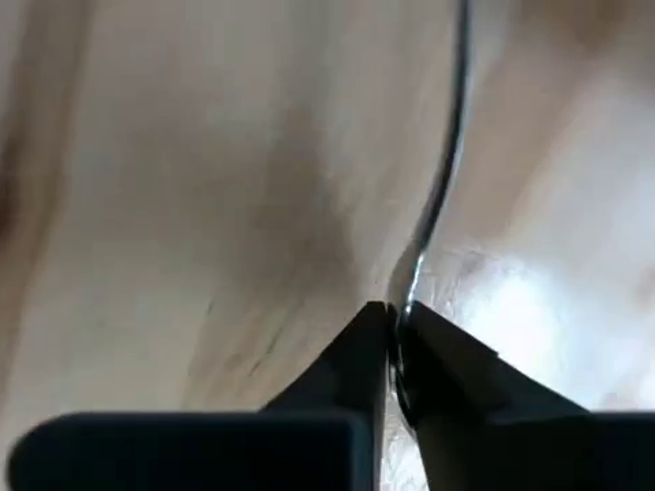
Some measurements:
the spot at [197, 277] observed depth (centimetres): 10.1
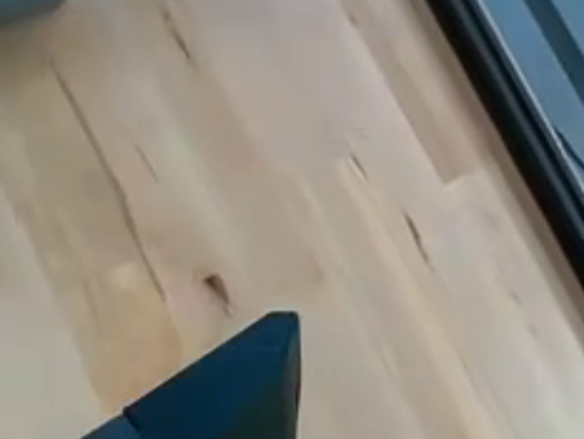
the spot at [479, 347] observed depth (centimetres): 43.9
